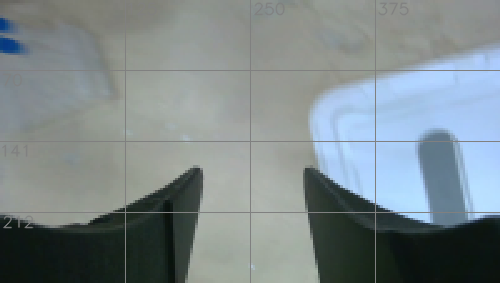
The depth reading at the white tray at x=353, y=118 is 25.1 centimeters.
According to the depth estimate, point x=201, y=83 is 27.7 centimeters from the camera.
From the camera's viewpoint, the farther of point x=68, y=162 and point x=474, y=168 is point x=68, y=162.
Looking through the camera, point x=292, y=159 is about 27.4 centimeters away.
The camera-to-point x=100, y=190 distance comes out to 30.9 centimeters.
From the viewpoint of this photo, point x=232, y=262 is 29.7 centimeters away.
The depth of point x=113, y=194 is 30.7 centimeters.
